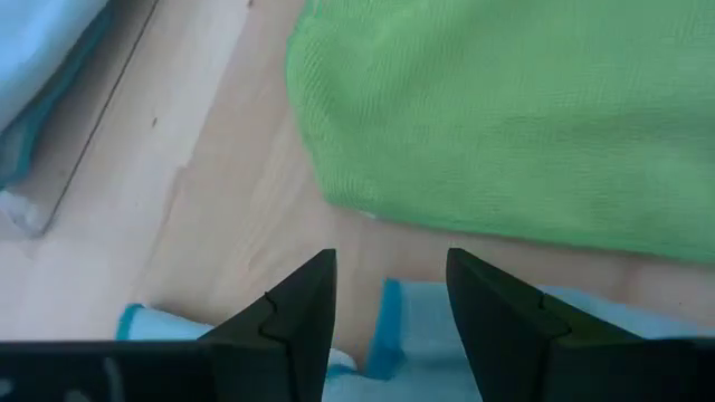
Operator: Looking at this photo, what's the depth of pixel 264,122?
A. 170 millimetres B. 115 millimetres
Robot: A
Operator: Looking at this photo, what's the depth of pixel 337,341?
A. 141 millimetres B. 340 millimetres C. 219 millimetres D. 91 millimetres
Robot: A
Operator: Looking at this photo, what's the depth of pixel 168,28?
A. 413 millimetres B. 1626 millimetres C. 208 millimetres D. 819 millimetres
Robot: C
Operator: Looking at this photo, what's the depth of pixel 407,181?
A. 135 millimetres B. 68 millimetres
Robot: A
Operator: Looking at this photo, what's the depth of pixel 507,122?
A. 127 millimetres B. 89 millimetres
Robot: A
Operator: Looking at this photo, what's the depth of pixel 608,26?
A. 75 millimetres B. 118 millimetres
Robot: B
